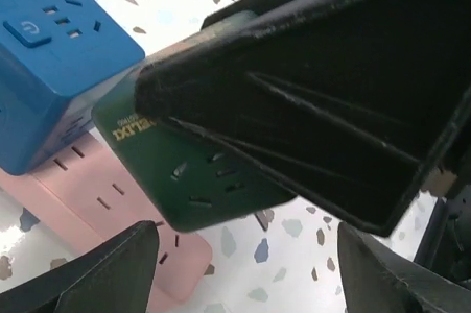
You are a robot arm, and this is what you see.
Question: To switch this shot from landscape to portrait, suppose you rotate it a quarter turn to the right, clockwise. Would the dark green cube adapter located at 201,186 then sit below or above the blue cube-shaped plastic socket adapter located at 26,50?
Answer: below

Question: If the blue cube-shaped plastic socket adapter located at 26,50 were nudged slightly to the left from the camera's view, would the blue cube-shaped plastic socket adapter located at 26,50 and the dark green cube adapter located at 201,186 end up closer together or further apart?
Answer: further apart

